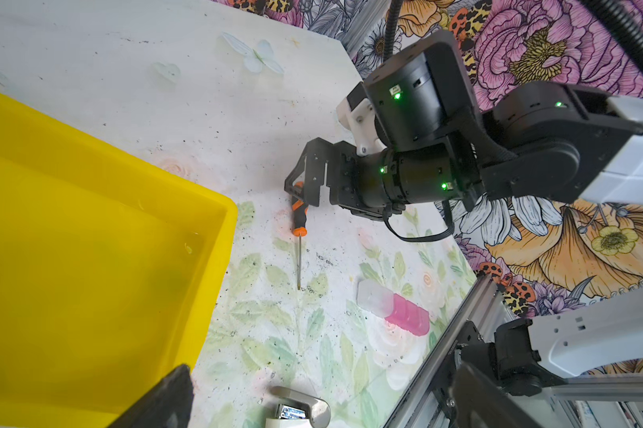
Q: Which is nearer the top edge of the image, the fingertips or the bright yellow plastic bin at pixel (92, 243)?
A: The bright yellow plastic bin at pixel (92, 243)
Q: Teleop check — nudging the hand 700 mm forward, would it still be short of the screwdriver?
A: No
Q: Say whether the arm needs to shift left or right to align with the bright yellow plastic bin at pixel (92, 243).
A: Left
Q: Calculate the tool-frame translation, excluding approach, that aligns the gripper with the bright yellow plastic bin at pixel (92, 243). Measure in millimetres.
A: 212 mm left, 32 mm down
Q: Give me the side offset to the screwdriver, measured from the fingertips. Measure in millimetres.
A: 37 mm left
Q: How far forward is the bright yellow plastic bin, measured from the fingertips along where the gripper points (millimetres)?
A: 155 mm
